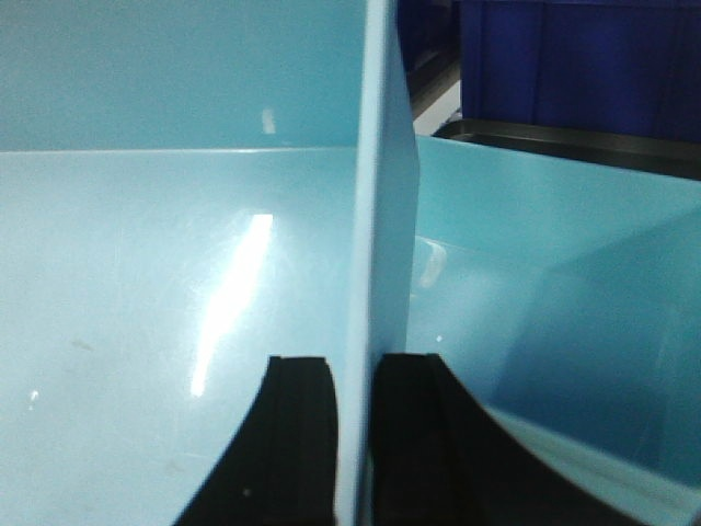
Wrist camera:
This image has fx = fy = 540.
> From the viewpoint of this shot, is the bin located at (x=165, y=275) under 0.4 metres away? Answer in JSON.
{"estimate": true}
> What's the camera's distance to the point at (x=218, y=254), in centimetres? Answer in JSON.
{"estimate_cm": 21.5}
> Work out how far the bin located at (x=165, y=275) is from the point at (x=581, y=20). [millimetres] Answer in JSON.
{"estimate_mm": 535}
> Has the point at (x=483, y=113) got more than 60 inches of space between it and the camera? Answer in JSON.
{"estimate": false}
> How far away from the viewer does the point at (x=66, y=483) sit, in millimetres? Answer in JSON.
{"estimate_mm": 192}
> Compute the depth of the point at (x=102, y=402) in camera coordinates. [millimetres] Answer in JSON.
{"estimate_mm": 202}
